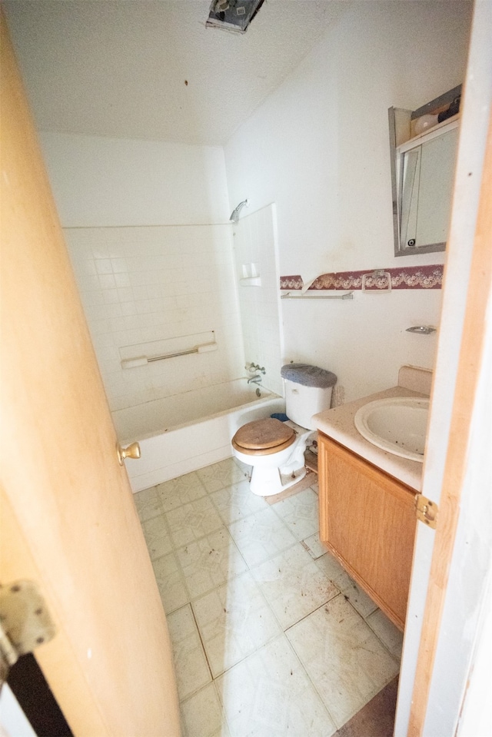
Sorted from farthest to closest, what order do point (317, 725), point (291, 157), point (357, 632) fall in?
point (291, 157) > point (357, 632) > point (317, 725)

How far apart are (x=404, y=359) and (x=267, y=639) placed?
4.15ft

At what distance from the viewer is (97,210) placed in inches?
81.6

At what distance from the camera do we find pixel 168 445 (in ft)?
6.36

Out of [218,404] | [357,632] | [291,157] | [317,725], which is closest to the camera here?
[317,725]

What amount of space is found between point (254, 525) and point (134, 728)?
1170mm

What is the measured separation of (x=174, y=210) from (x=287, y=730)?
2867 mm

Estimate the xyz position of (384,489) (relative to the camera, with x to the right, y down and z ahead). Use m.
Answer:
(0.42, 0.37, 0.86)

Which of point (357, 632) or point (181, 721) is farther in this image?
point (357, 632)

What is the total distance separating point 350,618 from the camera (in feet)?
3.70

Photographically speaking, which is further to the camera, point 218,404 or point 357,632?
point 218,404

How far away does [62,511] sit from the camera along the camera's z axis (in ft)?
1.10

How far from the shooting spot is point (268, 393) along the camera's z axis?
246 centimetres

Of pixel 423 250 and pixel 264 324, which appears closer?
pixel 423 250

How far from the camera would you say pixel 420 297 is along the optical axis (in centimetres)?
113

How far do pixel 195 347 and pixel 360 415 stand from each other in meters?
1.82

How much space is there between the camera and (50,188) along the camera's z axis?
60cm

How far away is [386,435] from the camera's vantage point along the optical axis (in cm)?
108

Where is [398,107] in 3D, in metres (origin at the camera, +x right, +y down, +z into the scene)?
(0.58, -1.00, 1.08)

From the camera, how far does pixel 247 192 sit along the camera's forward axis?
2.12 meters

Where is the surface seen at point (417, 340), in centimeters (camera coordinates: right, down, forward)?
(72, -12, 119)

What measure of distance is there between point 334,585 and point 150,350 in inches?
80.2

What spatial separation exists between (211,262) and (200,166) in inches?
28.6
